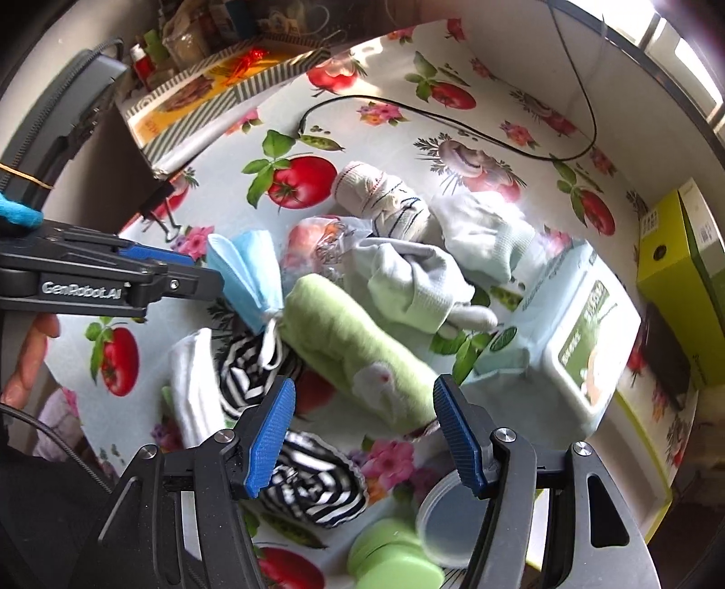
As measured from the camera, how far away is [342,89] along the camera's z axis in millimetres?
271

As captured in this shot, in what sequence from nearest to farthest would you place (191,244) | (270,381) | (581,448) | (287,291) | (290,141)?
1. (581,448)
2. (270,381)
3. (287,291)
4. (191,244)
5. (290,141)

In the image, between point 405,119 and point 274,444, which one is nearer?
point 274,444

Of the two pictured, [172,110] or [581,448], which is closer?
[581,448]

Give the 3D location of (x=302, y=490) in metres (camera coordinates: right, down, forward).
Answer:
(-0.036, 0.110, 0.140)

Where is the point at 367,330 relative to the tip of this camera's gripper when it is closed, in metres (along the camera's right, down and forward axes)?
(0.002, -0.025, 0.017)

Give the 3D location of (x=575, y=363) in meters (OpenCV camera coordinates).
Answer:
(0.125, 0.033, 0.126)

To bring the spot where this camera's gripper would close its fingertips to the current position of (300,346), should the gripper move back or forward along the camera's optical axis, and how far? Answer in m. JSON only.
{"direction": "forward", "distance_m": 0.035}

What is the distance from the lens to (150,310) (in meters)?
0.205

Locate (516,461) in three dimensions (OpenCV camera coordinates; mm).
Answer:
(44, 44, 62)

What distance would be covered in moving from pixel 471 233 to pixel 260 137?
24.9cm

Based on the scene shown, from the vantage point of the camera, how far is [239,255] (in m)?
0.187

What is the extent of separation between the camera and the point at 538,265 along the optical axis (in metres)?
0.216

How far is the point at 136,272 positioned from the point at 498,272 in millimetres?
217

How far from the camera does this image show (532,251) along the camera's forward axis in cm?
21.9

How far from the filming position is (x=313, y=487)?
145 mm

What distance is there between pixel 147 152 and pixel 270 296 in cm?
30.4

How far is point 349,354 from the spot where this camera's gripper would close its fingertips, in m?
0.024

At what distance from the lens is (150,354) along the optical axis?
0.194m

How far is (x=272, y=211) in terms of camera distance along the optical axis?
0.751ft

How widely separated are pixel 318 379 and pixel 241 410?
0.192 ft

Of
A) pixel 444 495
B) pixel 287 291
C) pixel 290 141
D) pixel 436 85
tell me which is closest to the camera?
pixel 444 495

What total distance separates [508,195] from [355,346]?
0.730ft

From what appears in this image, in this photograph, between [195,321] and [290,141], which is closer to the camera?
[195,321]

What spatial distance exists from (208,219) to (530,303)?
287 millimetres

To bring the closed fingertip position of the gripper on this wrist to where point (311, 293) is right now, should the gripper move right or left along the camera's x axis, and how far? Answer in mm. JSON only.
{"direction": "left", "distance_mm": 29}

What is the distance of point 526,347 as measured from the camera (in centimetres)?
14.0
